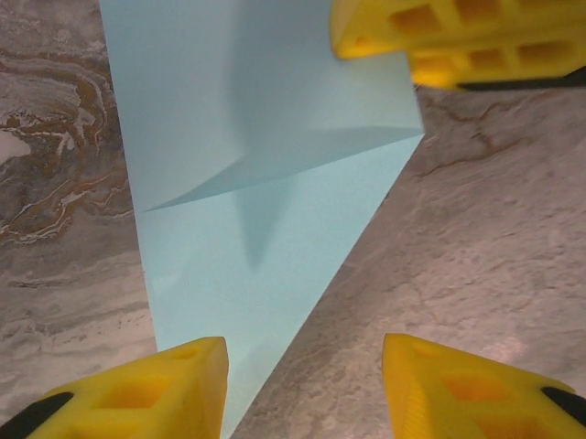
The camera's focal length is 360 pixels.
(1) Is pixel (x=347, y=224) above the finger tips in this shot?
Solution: Yes.
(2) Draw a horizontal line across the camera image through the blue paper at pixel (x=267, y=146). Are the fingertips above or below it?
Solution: The fingertips appear below the blue paper at pixel (x=267, y=146) in the camera image.
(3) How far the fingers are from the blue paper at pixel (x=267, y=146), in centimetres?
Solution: About 6.1 centimetres straight-line.
